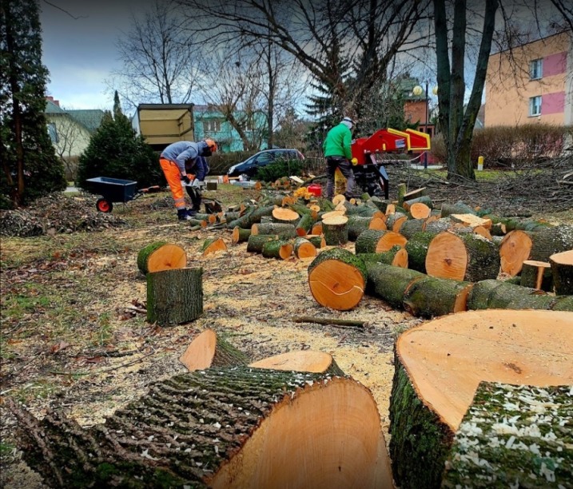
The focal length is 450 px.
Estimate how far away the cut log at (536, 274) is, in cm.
307.4
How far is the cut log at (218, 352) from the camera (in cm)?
249.8
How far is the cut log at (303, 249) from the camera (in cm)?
550.4
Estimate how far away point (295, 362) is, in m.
1.792
